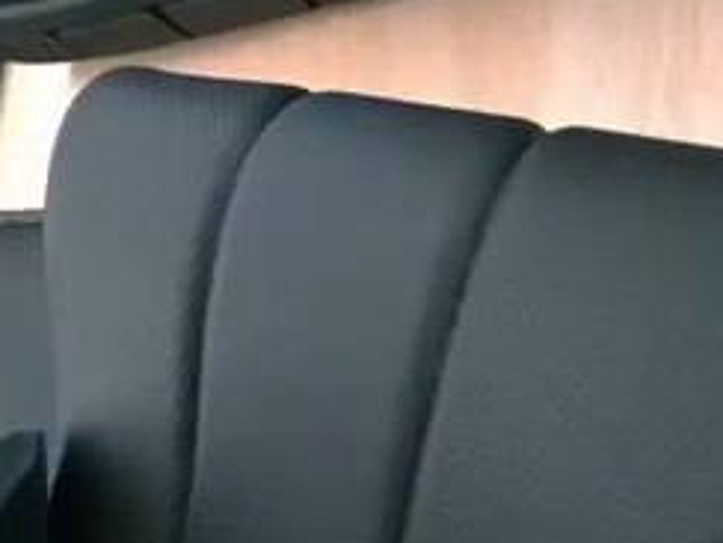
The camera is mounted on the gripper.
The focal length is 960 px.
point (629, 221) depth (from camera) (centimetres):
7.9
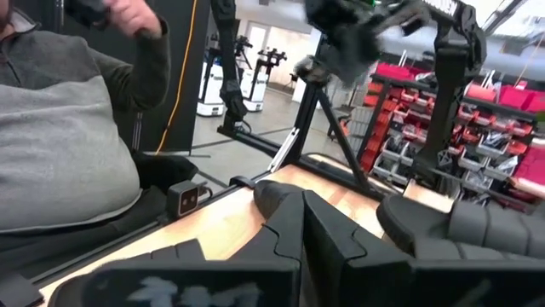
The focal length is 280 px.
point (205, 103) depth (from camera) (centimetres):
349.3
